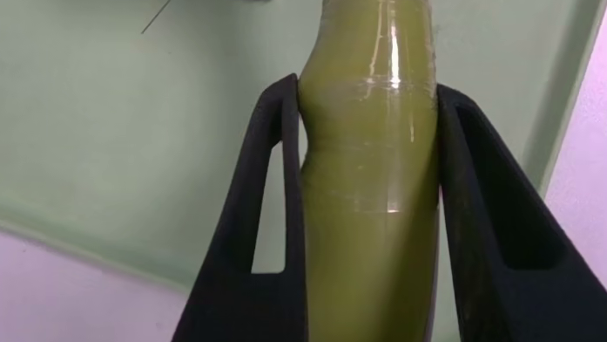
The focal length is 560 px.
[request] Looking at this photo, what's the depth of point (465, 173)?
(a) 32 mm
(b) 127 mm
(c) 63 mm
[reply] b
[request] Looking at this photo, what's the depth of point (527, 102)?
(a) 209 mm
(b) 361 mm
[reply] a
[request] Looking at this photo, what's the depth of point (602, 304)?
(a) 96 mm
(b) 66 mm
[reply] a
